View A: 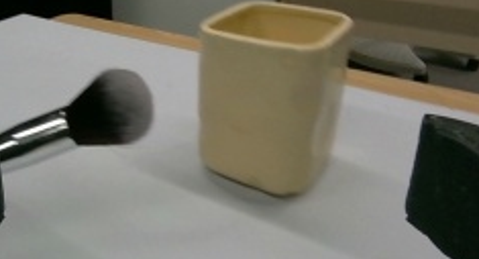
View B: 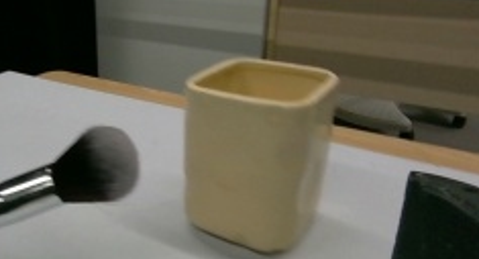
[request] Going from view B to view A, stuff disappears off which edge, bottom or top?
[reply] Top.
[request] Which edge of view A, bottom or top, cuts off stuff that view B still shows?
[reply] Top.
